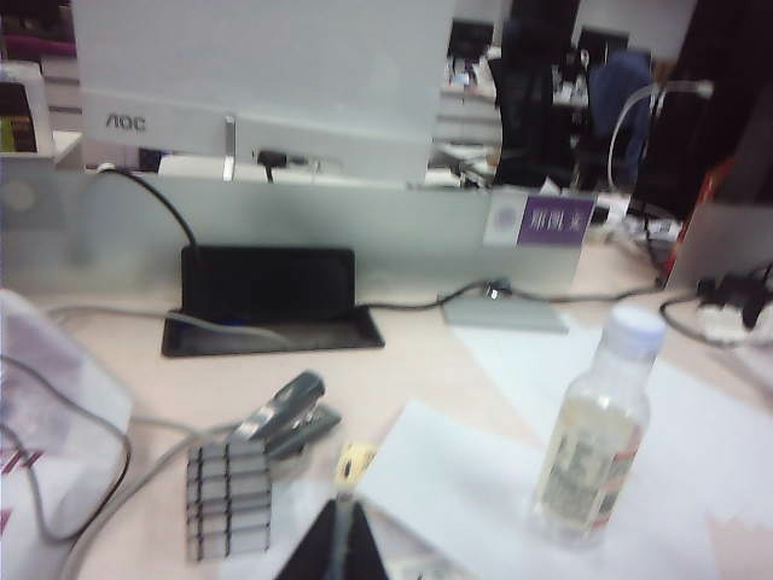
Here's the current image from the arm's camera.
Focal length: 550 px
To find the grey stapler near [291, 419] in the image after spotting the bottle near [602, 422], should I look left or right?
left
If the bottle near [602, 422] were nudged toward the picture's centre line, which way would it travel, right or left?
left
